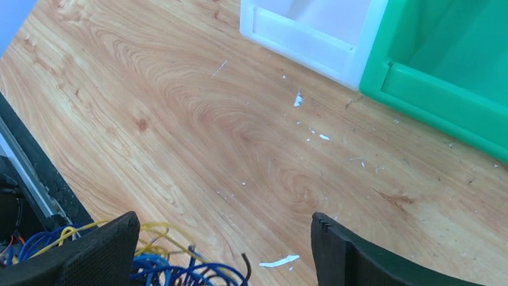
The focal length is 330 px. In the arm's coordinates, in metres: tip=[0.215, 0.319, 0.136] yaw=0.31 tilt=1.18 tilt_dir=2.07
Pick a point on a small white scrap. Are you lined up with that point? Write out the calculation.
Small white scrap: pixel (291, 258)
Spot straight below the gripper: (297, 242)
Offset right in the picture ~ -0.005 m
Offset up in the picture ~ -0.012 m
Picture right, in the arm's axes = (cos(yaw), sin(yaw)) = (cos(0.31), sin(0.31)) = (0.952, 0.305)
Picture up, in the arm's axes = (-sin(yaw), cos(yaw)) = (-0.305, 0.952)
Move = offset right * picture right + offset up * picture up = -0.005 * (0.952, 0.305) + (-0.012) * (-0.305, 0.952) = (-0.001, -0.013) m
New position = tip + move = (0.215, 0.319) + (-0.001, -0.013) = (0.214, 0.306) m
Distance to move = sqrt((-0.001)**2 + (-0.013)**2) = 0.013 m
Lined up (within 0.02 m)? 0.013 < 0.02, so yes
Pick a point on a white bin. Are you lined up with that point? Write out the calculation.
White bin: pixel (325, 41)
Spot straight below the gripper: (297, 242)
Offset right in the picture ~ 0.041 m
Offset up in the picture ~ 0.137 m
Picture right, in the arm's axes = (cos(yaw), sin(yaw)) = (cos(0.31), sin(0.31)) = (0.952, 0.305)
Picture up, in the arm's axes = (-sin(yaw), cos(yaw)) = (-0.305, 0.952)
Move = offset right * picture right + offset up * picture up = 0.041 * (0.952, 0.305) + 0.137 * (-0.305, 0.952) = (-0.003, 0.143) m
New position = tip + move = (0.215, 0.319) + (-0.003, 0.143) = (0.212, 0.462) m
Distance to move = sqrt((-0.003)**2 + 0.143**2) = 0.143 m
Lined up (within 0.02 m)? 0.143 >= 0.02, so no
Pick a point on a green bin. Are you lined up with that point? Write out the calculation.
Green bin: pixel (463, 70)
Spot straight below the gripper: (297, 242)
Offset right in the picture ~ 0.130 m
Offset up in the picture ~ 0.116 m
Picture right, in the arm's axes = (cos(yaw), sin(yaw)) = (cos(0.31), sin(0.31)) = (0.952, 0.305)
Picture up, in the arm's axes = (-sin(yaw), cos(yaw)) = (-0.305, 0.952)
Move = offset right * picture right + offset up * picture up = 0.130 * (0.952, 0.305) + 0.116 * (-0.305, 0.952) = (0.088, 0.150) m
New position = tip + move = (0.215, 0.319) + (0.088, 0.150) = (0.303, 0.469) m
Distance to move = sqrt(0.088**2 + 0.150**2) = 0.174 m
Lined up (within 0.02 m)? 0.174 >= 0.02, so no
